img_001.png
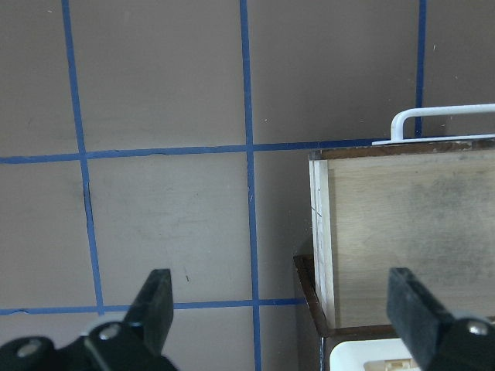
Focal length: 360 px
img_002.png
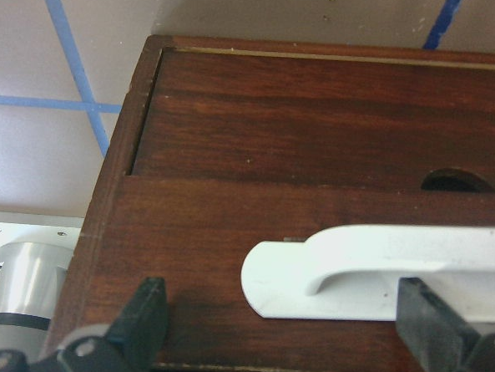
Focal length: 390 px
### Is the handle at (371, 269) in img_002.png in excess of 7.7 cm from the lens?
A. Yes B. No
A.

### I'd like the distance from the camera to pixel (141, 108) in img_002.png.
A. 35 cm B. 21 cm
B.

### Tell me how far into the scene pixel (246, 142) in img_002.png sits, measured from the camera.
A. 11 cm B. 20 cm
B.

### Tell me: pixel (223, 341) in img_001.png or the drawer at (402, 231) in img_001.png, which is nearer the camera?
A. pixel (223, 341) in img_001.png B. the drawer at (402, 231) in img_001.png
B.

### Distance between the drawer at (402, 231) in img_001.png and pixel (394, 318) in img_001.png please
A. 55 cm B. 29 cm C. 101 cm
B.

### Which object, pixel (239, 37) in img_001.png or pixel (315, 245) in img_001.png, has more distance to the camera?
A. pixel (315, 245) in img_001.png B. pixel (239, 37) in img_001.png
B.

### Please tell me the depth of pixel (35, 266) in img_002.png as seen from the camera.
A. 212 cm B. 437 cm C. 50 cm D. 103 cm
C.

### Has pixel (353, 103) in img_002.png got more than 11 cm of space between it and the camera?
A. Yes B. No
A.

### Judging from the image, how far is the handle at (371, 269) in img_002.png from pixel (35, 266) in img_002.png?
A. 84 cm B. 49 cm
B.

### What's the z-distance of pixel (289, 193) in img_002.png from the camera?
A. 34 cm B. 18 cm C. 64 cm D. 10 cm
B.

